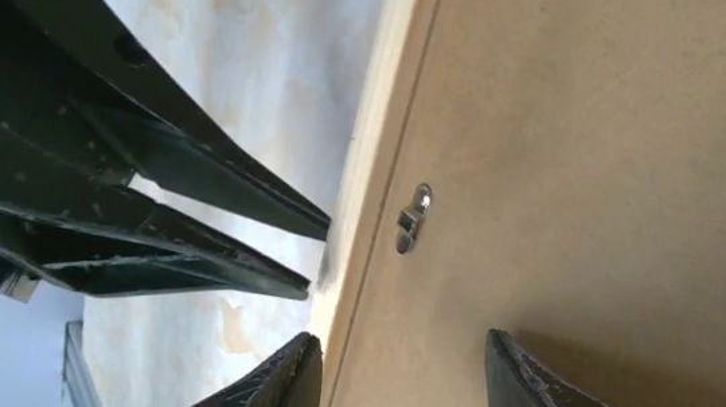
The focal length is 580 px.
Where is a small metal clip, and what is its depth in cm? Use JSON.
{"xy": [413, 212], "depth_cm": 17.7}
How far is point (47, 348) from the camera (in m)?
0.66
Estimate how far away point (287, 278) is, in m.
0.18
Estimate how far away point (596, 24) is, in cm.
12.7
